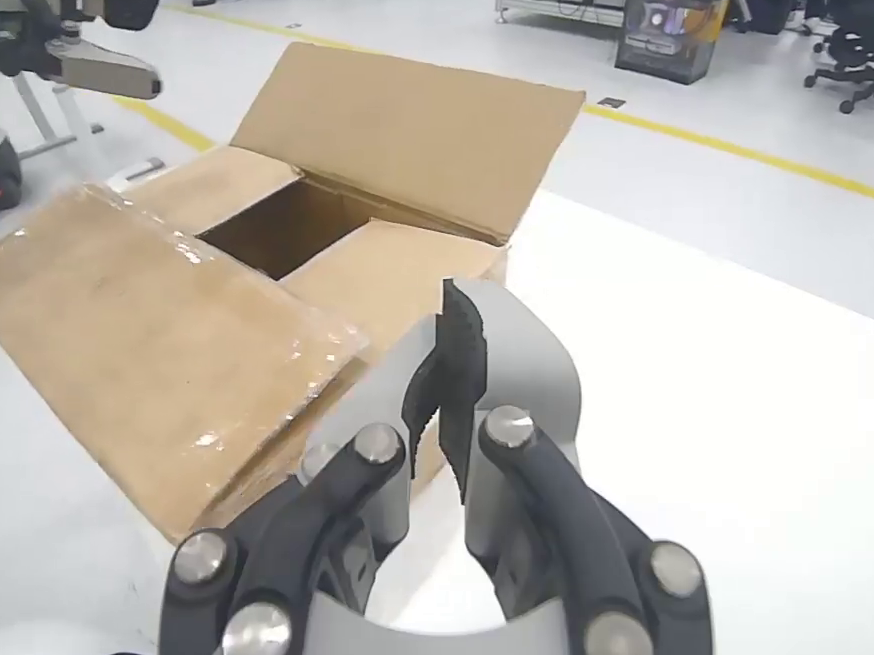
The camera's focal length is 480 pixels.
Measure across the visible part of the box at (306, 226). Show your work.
Real size ≈ 34.8 cm
Endpoints: (61, 418), (499, 77)
Apparent size = √((499 - 61)² + (418 - 77)²) = 555 px
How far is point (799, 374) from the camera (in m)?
0.423
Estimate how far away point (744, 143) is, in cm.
206.9
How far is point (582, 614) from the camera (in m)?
0.060
